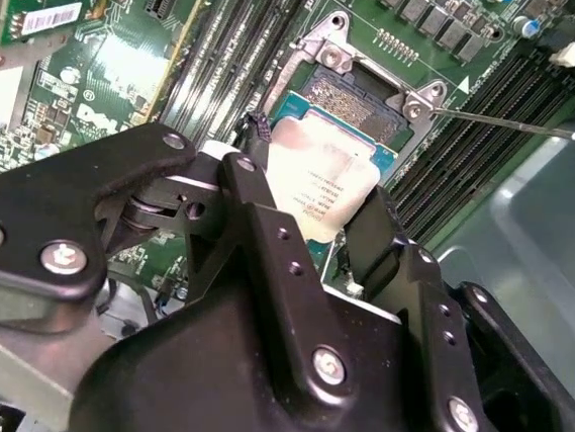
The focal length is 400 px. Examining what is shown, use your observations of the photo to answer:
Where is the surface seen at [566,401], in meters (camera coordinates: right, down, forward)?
(0.063, 0.041, 0.091)

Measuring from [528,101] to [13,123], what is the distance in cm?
24.5

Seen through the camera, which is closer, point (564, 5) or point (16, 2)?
point (16, 2)

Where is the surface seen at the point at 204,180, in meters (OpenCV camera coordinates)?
(-0.022, -0.010, 0.108)

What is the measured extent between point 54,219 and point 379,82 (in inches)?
6.07

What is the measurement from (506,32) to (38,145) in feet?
0.752

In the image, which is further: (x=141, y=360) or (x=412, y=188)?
(x=412, y=188)

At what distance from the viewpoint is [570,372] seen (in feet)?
0.472

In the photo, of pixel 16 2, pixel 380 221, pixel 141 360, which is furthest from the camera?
pixel 380 221

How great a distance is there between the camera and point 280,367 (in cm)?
6.4

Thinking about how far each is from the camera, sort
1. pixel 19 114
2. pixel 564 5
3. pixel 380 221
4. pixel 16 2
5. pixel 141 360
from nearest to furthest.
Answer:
pixel 141 360 < pixel 16 2 < pixel 380 221 < pixel 564 5 < pixel 19 114

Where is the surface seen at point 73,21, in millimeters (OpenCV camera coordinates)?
(-78, -71, 142)

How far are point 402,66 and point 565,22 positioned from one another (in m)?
0.066

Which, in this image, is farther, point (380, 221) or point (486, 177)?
point (486, 177)

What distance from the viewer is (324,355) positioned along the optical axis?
2.61 inches

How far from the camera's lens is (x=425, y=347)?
3.24 inches

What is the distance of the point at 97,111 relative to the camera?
19.2 cm

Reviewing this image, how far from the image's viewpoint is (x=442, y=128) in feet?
0.640

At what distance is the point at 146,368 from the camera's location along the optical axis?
0.187ft

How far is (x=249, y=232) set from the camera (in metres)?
0.088

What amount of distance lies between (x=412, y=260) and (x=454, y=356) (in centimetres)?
4.0

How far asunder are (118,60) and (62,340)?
0.153 m

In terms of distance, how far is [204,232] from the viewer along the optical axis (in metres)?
0.112
